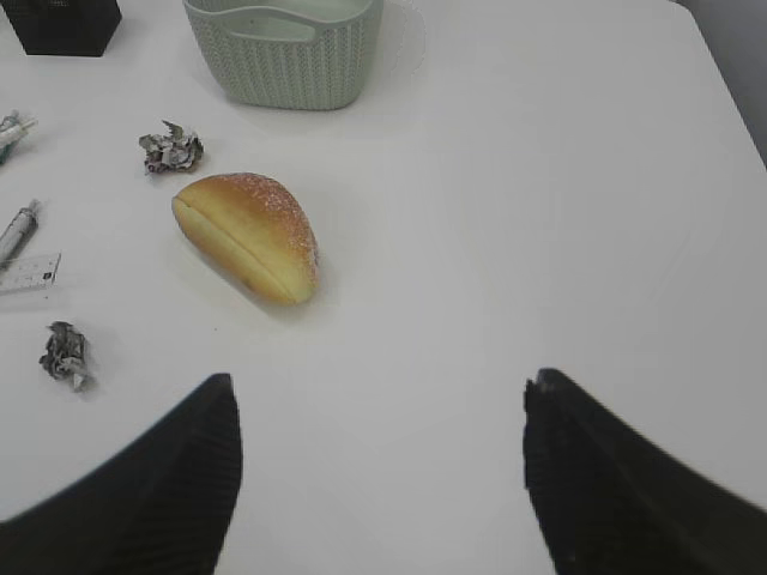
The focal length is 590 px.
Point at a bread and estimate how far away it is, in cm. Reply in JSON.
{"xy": [248, 235], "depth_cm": 36.1}
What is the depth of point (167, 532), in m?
0.081
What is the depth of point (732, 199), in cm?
46.1
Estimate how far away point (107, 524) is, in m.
0.069
